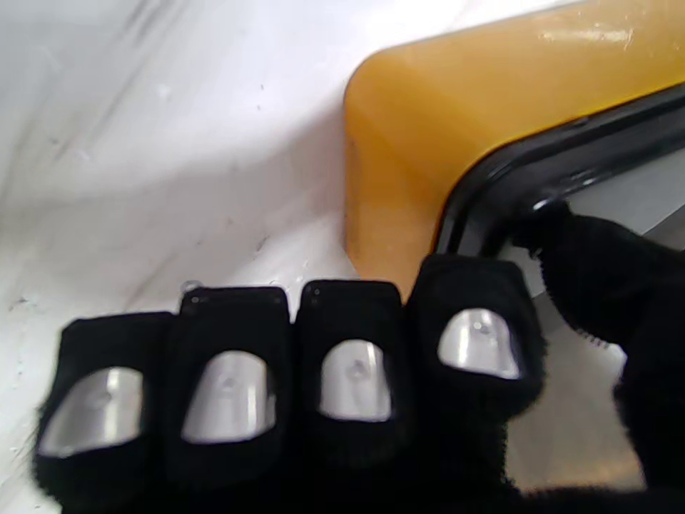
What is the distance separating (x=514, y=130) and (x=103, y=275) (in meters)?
0.140

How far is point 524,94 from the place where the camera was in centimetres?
9.3

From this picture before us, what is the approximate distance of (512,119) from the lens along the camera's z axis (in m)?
0.088

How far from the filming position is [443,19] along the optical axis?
0.423ft

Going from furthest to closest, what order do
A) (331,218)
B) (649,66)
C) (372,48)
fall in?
(331,218)
(372,48)
(649,66)

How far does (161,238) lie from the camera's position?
0.139 meters

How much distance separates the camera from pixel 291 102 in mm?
125

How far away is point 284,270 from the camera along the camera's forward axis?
0.609 feet

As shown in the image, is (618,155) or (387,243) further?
(387,243)

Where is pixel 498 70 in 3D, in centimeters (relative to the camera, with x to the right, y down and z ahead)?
(3.9, -4.7, 9.9)

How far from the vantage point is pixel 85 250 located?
128 mm

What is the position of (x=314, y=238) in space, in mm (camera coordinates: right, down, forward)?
(-13, -9, 178)

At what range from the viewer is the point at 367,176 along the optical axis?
136 millimetres

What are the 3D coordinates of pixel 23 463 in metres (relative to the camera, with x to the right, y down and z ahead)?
(-0.176, 0.114, 0.203)

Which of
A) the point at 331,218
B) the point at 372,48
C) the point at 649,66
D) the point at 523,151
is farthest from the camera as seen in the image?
the point at 331,218

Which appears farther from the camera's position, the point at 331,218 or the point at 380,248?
the point at 331,218

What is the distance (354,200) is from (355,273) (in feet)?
0.214

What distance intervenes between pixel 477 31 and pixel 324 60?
51 millimetres

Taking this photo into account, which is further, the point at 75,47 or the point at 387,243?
the point at 387,243

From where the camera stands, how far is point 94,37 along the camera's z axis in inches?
3.51

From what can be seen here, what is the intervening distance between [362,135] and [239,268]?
0.262 feet

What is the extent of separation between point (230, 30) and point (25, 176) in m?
0.069

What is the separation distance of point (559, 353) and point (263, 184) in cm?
45.3
